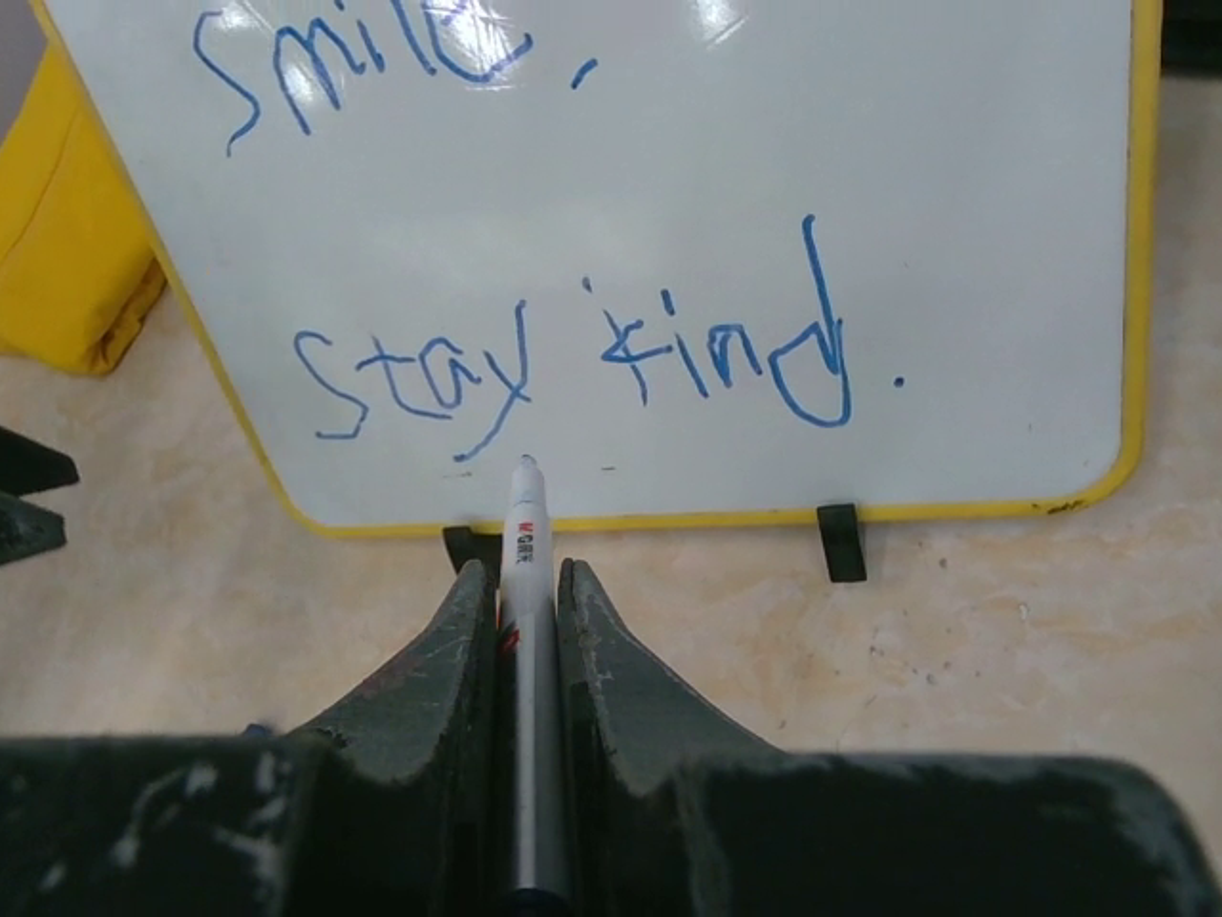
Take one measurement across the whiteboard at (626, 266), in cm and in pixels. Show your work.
Actual size ≈ 34.7 cm
Opposite edges: (170, 266), (1144, 266)
Apparent size = 1144 - 170 = 974 px
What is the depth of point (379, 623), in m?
0.39
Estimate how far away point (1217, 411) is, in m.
0.29
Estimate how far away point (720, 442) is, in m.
0.30
